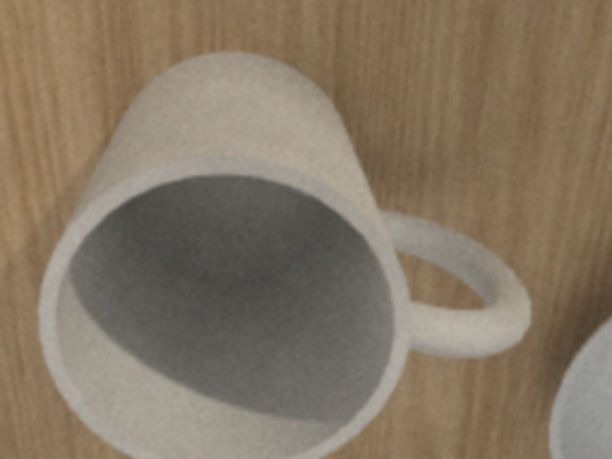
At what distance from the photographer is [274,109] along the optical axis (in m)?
0.166

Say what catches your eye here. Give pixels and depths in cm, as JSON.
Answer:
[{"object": "mug", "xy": [248, 279], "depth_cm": 23.5}]

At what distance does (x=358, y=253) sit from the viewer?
192mm

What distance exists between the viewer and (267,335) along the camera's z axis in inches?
8.02

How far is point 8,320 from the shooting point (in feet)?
0.787
